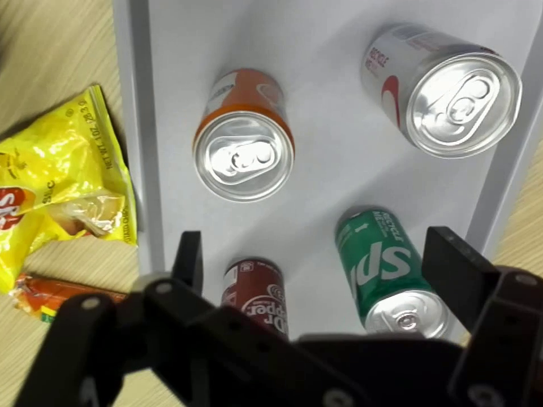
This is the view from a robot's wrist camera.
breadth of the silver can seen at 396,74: 5.8 cm.
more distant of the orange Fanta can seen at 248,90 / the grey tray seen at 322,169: The grey tray.
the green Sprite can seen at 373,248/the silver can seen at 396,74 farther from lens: The green Sprite can.
